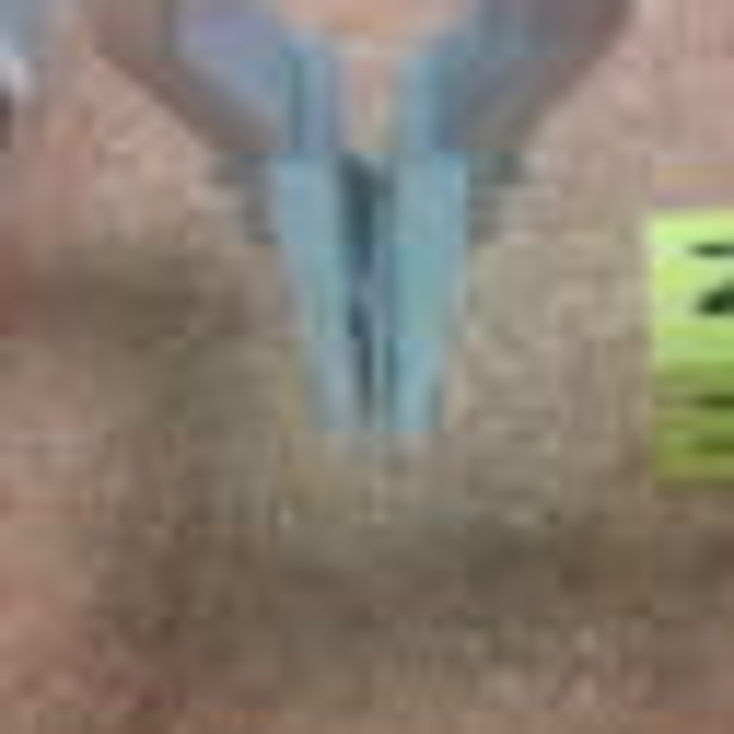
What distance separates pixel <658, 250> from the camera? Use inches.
Roughly 8.3 in.
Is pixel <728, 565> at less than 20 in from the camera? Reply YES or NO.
YES.
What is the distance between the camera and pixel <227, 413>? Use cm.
Roughly 25.7 cm.
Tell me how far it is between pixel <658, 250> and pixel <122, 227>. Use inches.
Roughly 5.6 in.
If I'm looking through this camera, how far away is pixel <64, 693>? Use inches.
Roughly 8.8 in.
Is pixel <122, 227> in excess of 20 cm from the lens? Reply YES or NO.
YES.
